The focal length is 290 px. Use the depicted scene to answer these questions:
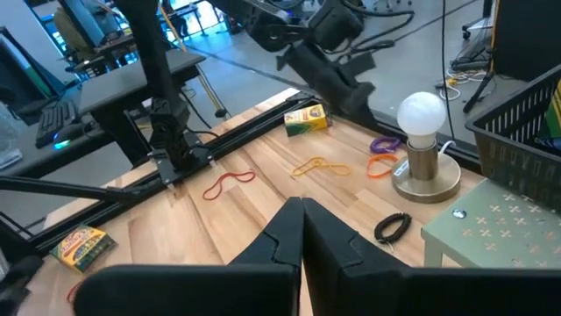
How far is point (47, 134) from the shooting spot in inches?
38.50

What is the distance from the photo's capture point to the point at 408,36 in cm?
337.1

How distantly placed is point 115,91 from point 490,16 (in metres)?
3.415

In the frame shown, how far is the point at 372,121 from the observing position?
591mm

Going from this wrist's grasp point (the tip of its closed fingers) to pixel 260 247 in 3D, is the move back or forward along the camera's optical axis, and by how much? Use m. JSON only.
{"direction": "back", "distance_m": 0.044}

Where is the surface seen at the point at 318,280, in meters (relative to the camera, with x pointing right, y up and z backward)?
(0.011, -0.033, -0.076)

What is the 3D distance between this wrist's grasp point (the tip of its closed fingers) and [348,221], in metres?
0.343

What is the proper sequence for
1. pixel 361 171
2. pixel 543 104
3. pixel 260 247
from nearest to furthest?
pixel 260 247
pixel 543 104
pixel 361 171

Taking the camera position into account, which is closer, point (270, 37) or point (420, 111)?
point (420, 111)

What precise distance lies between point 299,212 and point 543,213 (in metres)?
0.207

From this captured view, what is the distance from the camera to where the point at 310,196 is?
0.497 meters

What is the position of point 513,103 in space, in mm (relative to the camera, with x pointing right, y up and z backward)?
(183, 44, -218)

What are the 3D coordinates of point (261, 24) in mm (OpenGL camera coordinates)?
(-26, 218, -454)

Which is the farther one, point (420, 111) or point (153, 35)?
point (153, 35)

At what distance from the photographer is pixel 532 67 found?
1847mm

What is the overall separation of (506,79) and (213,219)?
8.014ft

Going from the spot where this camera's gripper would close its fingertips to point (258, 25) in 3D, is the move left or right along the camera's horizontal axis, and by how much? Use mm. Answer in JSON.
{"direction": "left", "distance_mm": 43}

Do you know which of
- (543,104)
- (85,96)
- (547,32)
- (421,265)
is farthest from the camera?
(547,32)

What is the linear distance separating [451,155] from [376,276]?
495 mm

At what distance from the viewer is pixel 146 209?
61.2 centimetres

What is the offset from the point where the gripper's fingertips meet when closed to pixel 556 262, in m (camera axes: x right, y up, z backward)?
(0.156, -0.043, -0.059)

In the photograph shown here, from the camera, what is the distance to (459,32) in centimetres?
300.3

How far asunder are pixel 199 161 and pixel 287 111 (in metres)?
0.270

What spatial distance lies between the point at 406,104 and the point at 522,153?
0.663 ft

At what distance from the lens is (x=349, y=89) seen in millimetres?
488

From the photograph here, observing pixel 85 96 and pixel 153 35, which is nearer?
pixel 153 35

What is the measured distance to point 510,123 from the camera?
221 mm
